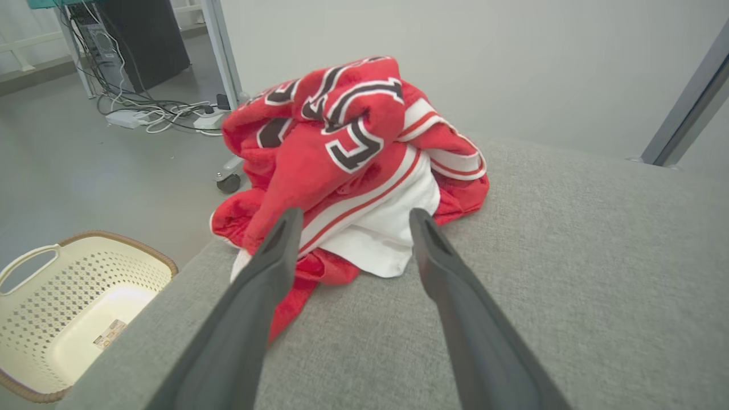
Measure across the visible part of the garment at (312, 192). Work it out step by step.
Physical size ≈ 18.1 cm
Opposite edges: (223, 238), (448, 123)
Apparent size = √((448 - 223)² + (238 - 123)²) = 253 px
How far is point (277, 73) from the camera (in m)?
0.76
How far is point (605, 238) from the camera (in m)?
0.20
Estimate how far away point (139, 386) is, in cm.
15.1
